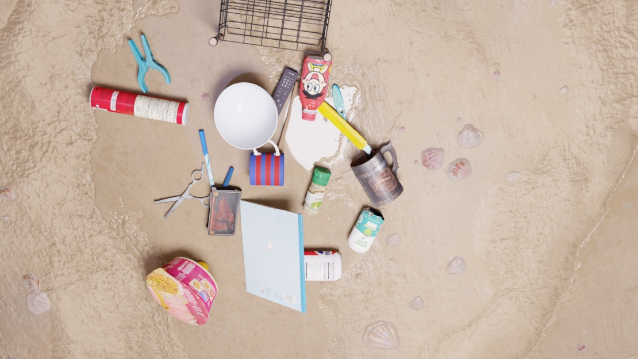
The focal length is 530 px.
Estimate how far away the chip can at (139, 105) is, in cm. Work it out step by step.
Opposite edges: (89, 96), (188, 114)
Actual size across the view ≈ 22.6 cm
Size in pixels = sqrt((188 - 89)^2 + (114 - 96)^2) = 101 px
Depth = focal length * actual size / size in pixels = 530 * 22.6 / 101 = 118.6 cm
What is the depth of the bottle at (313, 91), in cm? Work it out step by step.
Opposite edges: (318, 56), (307, 120)
Actual size across the view ≈ 14.2 cm
Size in pixels = sqrt((318 - 307)^2 + (120 - 56)^2) = 65 px
Depth = focal length * actual size / size in pixels = 530 * 14.2 / 65 = 115.8 cm
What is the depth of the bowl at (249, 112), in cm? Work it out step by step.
Opposite edges: (245, 82), (245, 150)
Actual size across the view ≈ 14.9 cm
Size in pixels = 150 - 82 = 68 px
Depth = focal length * actual size / size in pixels = 530 * 14.9 / 68 = 116.1 cm
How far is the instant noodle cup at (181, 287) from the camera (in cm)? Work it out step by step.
Opposite edges: (147, 287), (217, 287)
Actual size across the view ≈ 16.9 cm
Size in pixels = 217 - 147 = 70 px
Depth = focal length * actual size / size in pixels = 530 * 16.9 / 70 = 128.0 cm
